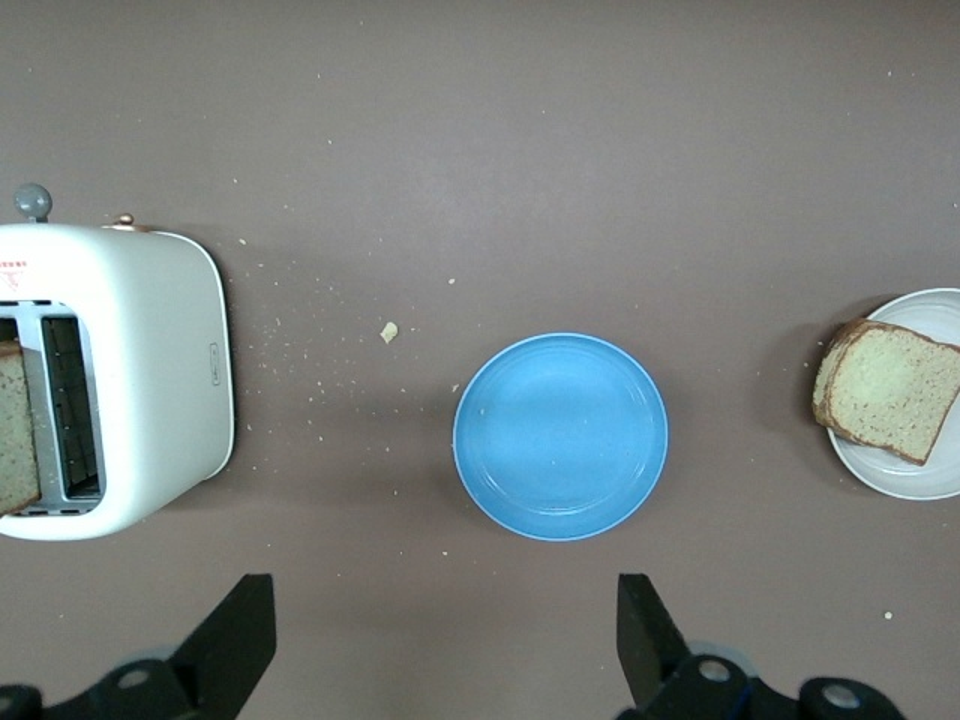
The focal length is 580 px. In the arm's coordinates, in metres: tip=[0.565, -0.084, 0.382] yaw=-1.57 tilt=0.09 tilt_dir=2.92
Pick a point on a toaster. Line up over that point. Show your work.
Toaster: pixel (114, 308)
Spot straight below the gripper: (482, 359)
Error right in the picture ~ -0.242 m
Error up in the picture ~ 0.064 m
Picture right, in the arm's axes = (cos(yaw), sin(yaw)) = (cos(-1.57), sin(-1.57)) = (0.001, -1.000)
Picture up, in the arm's axes = (-sin(yaw), cos(yaw)) = (1.000, 0.001)
Move = error right * picture right + error up * picture up = -0.242 * (0.001, -1.000) + 0.064 * (1.000, 0.001) = (0.064, 0.242) m
Target = tip + move = (0.565, -0.084) + (0.064, 0.242) = (0.629, 0.158) m
Length of the move = sqrt(0.064**2 + 0.242**2) = 0.250 m
Lined up before moving (within 0.02 m)? 0.250 >= 0.02, so no
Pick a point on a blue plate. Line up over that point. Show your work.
Blue plate: pixel (561, 419)
Spot straight below the gripper: (482, 359)
Error right in the picture ~ 0.074 m
Error up in the picture ~ -0.057 m
Picture right, in the arm's axes = (cos(yaw), sin(yaw)) = (cos(-1.57), sin(-1.57)) = (0.001, -1.000)
Picture up, in the arm's axes = (-sin(yaw), cos(yaw)) = (1.000, 0.001)
Move = error right * picture right + error up * picture up = 0.074 * (0.001, -1.000) + (-0.057) * (1.000, 0.001) = (-0.057, -0.074) m
Target = tip + move = (0.565, -0.084) + (-0.057, -0.074) = (0.508, -0.158) m
Length of the move = sqrt((-0.057)**2 + (-0.074)**2) = 0.093 m
Lined up before moving (within 0.02 m)? 0.093 >= 0.02, so no
